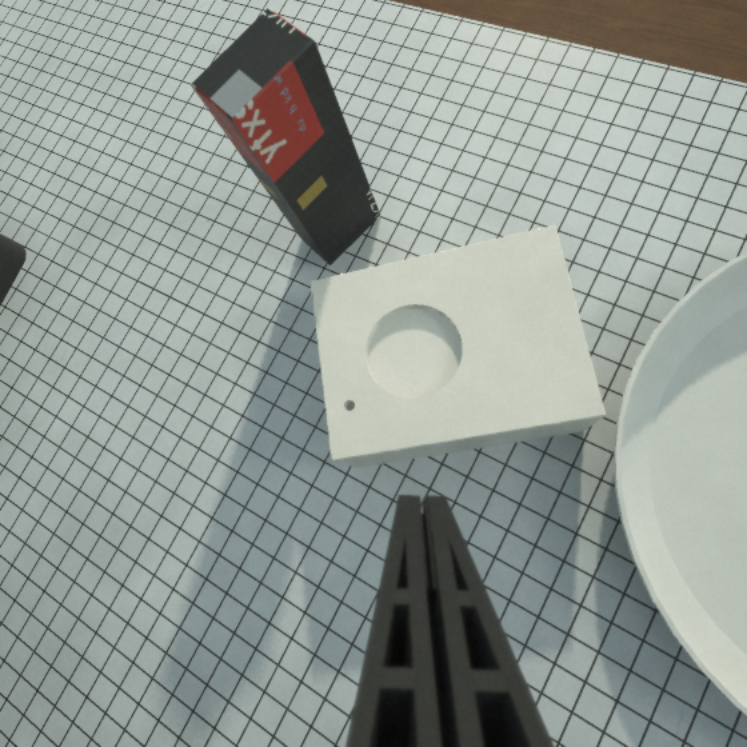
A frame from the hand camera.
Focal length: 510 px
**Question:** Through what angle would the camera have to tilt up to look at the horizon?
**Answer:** Roughly 72 deg

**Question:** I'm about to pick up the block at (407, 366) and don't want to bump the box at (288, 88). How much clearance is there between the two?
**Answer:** Roughly 0.03 meters

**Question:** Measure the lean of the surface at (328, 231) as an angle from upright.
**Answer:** Roughly 0 deg

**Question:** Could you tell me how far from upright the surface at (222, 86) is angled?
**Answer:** Roughly 90 deg

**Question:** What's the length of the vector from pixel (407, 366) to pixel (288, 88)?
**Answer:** Roughly 0.11 meters

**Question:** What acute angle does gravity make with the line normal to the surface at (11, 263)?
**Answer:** Roughly 90 deg

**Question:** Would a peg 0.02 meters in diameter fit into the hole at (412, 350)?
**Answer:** Yes

